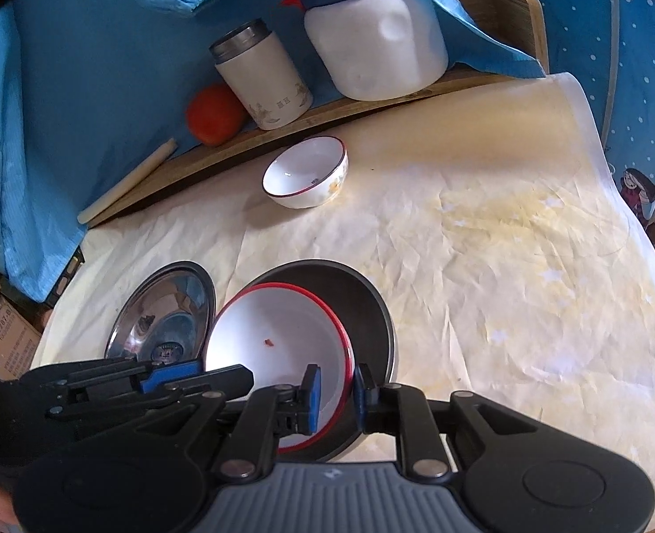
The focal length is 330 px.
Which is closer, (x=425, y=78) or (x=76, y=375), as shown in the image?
(x=76, y=375)

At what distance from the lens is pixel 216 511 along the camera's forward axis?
0.128 feet

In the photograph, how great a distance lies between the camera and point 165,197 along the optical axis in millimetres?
454

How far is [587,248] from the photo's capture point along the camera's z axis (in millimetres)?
174

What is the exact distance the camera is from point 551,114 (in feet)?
0.644

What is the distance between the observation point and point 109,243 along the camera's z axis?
489mm

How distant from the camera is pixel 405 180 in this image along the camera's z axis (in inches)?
11.21

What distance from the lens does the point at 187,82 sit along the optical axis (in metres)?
0.316

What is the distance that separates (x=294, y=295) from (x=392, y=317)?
0.084m

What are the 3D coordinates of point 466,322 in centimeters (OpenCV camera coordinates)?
(8.6, 3.3, 18.8)

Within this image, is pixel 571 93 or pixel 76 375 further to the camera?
pixel 571 93

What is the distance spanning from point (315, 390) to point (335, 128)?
28.6 cm

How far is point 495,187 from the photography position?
0.239 meters

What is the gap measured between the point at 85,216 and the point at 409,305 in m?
0.525

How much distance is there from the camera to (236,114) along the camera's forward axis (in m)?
0.321

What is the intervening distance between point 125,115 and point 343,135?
1.019 ft

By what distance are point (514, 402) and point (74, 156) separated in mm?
608

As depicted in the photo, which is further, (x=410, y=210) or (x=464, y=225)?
(x=410, y=210)

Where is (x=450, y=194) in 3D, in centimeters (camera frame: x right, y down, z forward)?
(10.1, -6.1, 25.5)

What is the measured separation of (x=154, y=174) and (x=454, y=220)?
1.282 feet

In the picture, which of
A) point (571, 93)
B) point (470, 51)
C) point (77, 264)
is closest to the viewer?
point (571, 93)

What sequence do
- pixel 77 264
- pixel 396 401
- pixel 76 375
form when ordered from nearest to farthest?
pixel 396 401 → pixel 76 375 → pixel 77 264

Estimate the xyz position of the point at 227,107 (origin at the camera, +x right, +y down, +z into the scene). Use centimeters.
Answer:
(-10.7, -17.2, 31.2)
